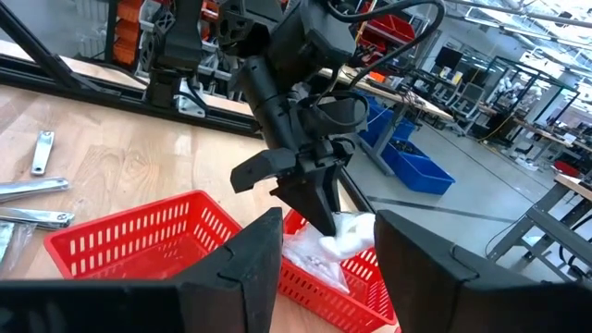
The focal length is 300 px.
Looking through the camera, the spot at (387, 313) is about 31 cm away.
Depth comparison of the spot at (271, 240) and the spot at (359, 108): the farther is the spot at (359, 108).
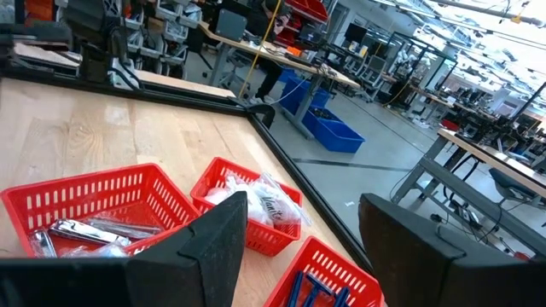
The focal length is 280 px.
Looking through the camera, the spot at (208, 14) is about 208 cm away.
Depth comparison of the spot at (188, 173) and the spot at (508, 123): the farther is the spot at (508, 123).
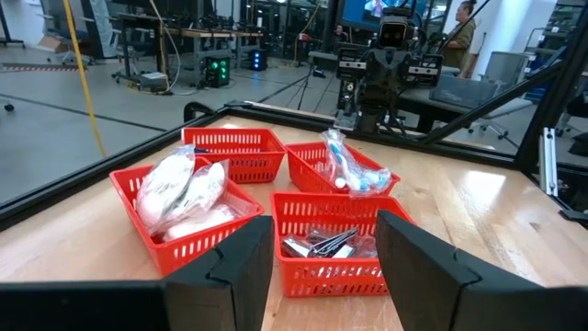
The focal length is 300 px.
Looking through the camera, the spot at (144, 274) is about 29 cm away.
Depth comparison of the spot at (364, 67) and the spot at (183, 97): the farther is the spot at (183, 97).
